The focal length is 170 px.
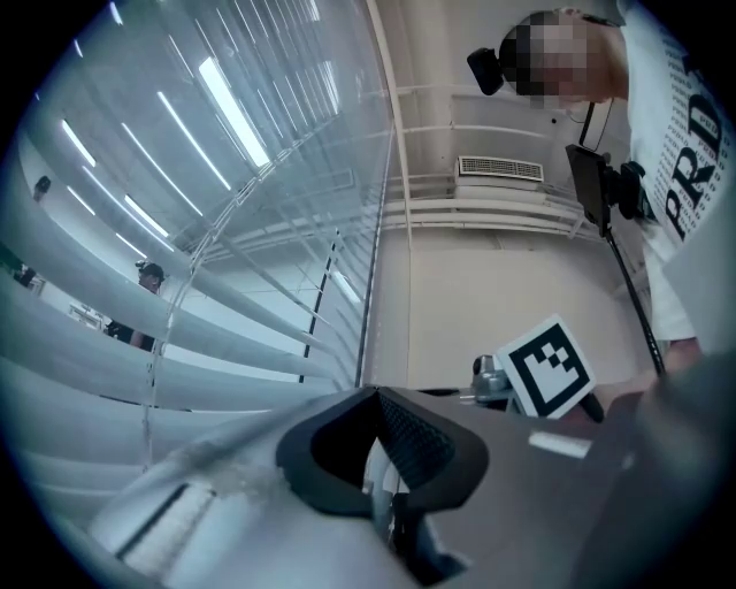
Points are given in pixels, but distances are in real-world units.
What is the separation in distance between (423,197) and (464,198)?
511 mm

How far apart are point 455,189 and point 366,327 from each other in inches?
75.79

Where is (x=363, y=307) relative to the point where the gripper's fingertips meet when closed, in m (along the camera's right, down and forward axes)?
(-0.016, -0.040, 0.090)

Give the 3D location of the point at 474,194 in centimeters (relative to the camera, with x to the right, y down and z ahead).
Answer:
(101.7, -100.1, 142.5)

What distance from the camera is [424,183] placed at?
1.712m

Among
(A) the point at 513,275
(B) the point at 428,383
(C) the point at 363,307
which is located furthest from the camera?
(A) the point at 513,275

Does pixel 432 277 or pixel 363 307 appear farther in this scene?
pixel 432 277

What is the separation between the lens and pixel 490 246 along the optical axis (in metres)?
1.796

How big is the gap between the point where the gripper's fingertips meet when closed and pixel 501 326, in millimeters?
1735

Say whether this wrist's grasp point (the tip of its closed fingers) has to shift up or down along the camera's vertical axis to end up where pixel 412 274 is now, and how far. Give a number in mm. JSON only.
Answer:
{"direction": "up", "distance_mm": 276}

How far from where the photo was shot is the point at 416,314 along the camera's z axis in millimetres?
1527

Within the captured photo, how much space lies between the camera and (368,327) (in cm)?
19.3

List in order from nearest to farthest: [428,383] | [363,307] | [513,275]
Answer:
1. [363,307]
2. [428,383]
3. [513,275]

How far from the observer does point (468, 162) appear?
1.232 meters

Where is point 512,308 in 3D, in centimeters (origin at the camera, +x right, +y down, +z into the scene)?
(136.4, 12.3, 141.0)

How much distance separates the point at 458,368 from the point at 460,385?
14.0cm

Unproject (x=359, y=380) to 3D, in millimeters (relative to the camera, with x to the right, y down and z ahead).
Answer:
(-12, 86, 166)

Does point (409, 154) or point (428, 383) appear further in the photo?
point (409, 154)

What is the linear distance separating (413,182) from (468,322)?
5.245ft

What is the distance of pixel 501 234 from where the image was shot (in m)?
1.881

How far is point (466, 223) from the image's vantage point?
160.6 cm

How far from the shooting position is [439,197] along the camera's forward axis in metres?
1.782

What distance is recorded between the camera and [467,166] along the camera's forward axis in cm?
124.8

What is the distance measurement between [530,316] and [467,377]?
0.912 m

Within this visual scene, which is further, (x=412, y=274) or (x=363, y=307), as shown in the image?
(x=412, y=274)

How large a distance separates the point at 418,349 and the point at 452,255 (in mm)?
1096
